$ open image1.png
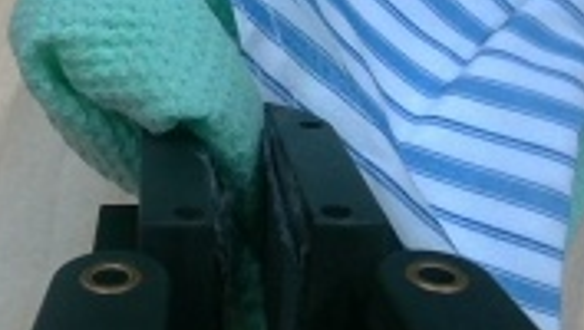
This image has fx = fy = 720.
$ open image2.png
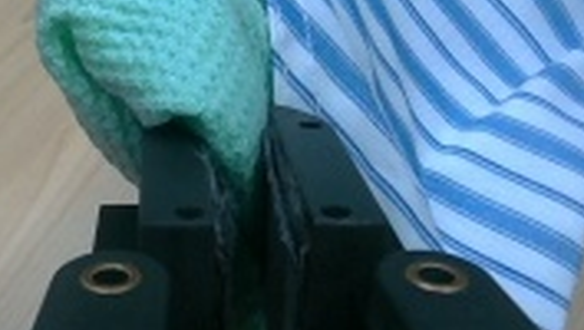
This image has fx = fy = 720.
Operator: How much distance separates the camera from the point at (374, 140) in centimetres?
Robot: About 12.6 cm.
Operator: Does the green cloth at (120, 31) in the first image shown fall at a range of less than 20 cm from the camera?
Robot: Yes
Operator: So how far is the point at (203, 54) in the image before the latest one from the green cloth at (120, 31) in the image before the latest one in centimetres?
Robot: About 1.1 cm apart.
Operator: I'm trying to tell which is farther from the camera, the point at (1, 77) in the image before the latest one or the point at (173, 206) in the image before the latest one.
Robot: I think the point at (1, 77) in the image before the latest one.
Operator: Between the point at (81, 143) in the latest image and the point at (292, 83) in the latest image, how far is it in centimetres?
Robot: Estimated: 19.7 cm.
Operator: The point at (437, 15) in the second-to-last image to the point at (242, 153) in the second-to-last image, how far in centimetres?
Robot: approx 7.3 cm
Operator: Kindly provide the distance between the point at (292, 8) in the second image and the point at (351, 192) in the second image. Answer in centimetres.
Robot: roughly 4.6 cm
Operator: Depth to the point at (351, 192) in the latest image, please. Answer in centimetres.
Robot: It's about 8.7 cm away.
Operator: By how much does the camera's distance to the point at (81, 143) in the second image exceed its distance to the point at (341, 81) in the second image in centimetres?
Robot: Around 17.2 cm deeper.
